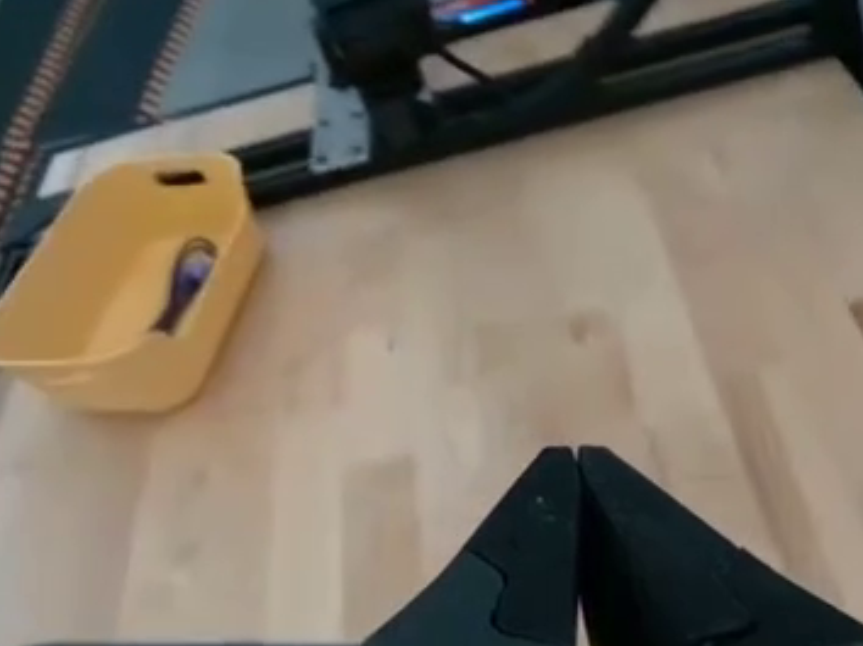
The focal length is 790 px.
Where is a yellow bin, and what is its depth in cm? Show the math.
Location: (120, 279)
Edges: (66, 403), (199, 153)
Span in the image = √((199 − 66)² + (403 − 153)²) = 283 px
Actual span ≈ 21.3 cm
Depth = focal length × actual span / span in the image = 790 × 21.3 / 283 = 59.5 cm
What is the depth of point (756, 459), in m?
0.43
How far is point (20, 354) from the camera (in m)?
0.55
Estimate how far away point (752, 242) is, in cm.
52.7
